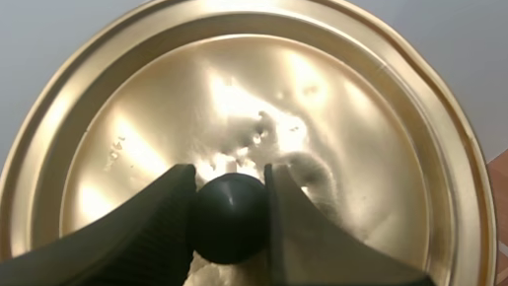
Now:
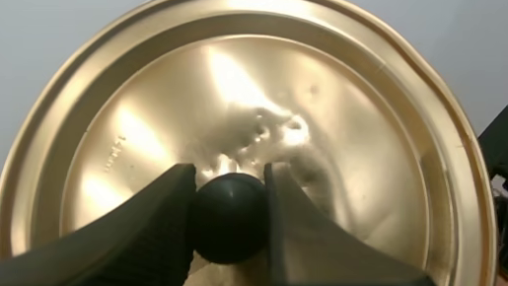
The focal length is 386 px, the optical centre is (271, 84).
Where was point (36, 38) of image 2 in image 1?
out of view
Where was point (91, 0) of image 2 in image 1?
out of view
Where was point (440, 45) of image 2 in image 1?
out of view
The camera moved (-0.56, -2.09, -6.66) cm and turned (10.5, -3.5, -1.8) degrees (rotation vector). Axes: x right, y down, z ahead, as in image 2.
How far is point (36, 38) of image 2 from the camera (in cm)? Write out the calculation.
In image 1: out of view, so can't triangulate
Depth: about 37.0 cm
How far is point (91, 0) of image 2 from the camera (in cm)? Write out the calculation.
In image 1: out of view, so can't triangulate
Depth: about 38.0 cm
